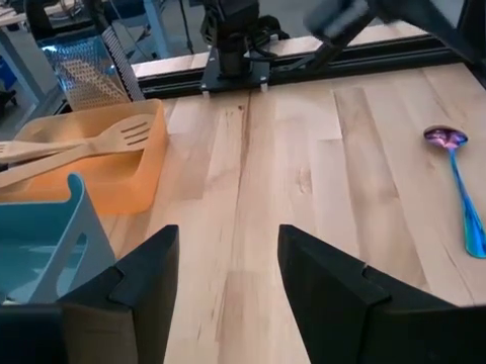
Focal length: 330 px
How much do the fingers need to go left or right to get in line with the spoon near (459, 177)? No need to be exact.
0.28m right.

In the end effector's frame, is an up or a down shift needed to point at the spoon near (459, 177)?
Down.

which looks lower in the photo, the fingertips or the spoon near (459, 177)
The fingertips.

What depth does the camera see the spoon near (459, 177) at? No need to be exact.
0.36m.

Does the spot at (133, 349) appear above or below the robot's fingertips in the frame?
Below.

